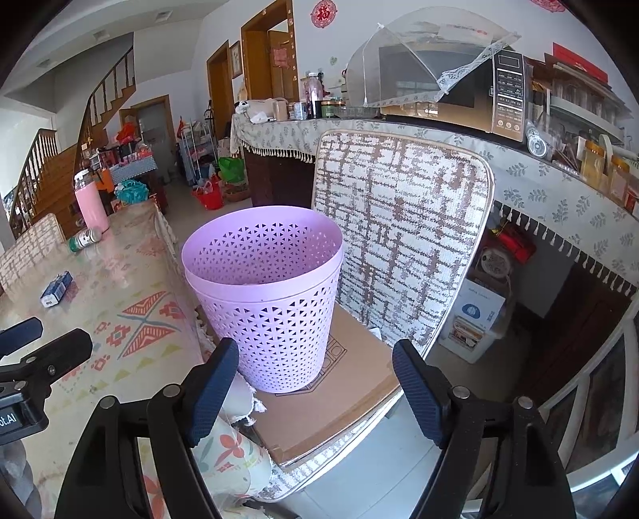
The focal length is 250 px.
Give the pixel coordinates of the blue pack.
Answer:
(57,289)

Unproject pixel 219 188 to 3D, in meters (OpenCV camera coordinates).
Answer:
(-1.109, -1.002, 2.561)

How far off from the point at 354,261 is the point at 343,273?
57 mm

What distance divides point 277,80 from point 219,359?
3.068 m

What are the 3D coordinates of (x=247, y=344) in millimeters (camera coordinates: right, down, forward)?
(-83, 85, 284)

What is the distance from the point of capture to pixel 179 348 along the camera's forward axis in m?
0.195

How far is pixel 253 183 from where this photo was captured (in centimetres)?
161.0

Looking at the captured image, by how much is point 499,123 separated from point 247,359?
79.3 centimetres

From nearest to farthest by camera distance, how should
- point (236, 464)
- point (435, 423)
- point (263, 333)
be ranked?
point (435, 423)
point (236, 464)
point (263, 333)

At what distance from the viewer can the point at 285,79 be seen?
2.161 m

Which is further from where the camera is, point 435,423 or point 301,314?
point 301,314

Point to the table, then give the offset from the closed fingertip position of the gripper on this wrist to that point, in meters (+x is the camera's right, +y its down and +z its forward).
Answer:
[119, 279], offset (-0.301, -0.030, 0.160)

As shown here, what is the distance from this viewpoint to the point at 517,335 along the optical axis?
3.119ft

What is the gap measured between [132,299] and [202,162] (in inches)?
157.79

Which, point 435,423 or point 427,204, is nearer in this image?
point 435,423

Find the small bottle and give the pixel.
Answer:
(84, 238)

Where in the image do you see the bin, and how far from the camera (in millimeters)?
(265,295), 227 millimeters

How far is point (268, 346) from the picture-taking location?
11.23 inches

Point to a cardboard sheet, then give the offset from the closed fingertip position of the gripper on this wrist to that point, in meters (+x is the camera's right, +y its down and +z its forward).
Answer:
[343,383], offset (0.049, 0.156, 0.277)

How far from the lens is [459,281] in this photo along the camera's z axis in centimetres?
38.2

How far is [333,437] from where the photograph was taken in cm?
32.8

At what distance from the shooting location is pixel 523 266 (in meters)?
0.783
